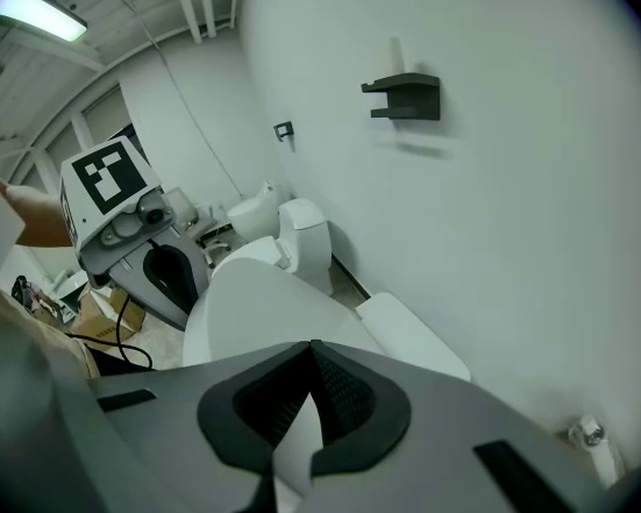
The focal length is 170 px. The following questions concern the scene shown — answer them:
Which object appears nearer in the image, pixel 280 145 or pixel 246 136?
pixel 280 145

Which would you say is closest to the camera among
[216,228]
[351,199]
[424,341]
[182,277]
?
[182,277]

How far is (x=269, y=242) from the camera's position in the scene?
1.03 metres

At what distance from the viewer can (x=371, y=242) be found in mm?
825

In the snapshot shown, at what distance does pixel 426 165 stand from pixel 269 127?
1922mm

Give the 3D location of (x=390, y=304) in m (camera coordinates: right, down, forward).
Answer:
(0.232, 0.158, 0.553)

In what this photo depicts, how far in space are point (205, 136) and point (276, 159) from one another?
3.009 feet

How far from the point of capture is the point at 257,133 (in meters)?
1.82

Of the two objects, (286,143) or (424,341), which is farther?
(286,143)

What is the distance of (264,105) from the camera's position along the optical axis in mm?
1423

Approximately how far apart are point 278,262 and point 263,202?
96.1 centimetres

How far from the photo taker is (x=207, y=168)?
179.9 centimetres

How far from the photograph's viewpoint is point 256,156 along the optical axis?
1.97 metres

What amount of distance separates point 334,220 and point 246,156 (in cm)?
163.9

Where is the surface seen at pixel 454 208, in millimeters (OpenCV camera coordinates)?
(330, -117, 370)

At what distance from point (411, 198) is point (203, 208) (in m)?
2.06

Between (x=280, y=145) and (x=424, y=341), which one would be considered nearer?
(x=424, y=341)

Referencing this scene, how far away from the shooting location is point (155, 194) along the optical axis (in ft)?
0.41

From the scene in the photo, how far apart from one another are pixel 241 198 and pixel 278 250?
65.35 inches

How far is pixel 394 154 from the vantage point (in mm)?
466

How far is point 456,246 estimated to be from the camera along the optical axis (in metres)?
0.40

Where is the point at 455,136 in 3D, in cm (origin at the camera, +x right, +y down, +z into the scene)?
(29.1, -25.5, 28.2)

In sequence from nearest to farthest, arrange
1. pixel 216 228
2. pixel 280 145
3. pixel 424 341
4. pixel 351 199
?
1. pixel 424 341
2. pixel 351 199
3. pixel 280 145
4. pixel 216 228
